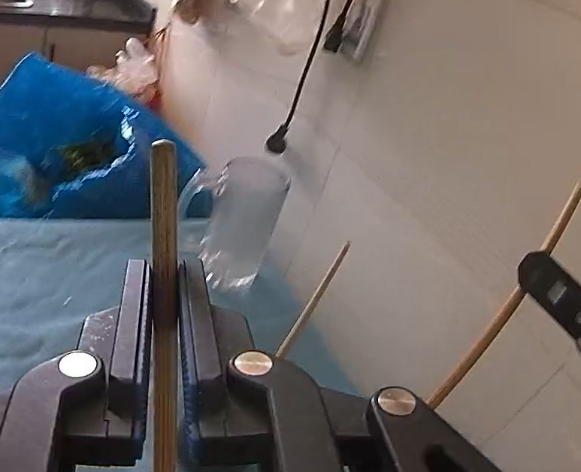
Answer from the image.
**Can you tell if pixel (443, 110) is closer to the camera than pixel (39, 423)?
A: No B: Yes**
A

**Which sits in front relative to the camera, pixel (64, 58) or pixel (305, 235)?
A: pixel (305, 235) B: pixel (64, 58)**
A

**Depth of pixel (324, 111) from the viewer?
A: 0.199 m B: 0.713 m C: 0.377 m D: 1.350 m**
B

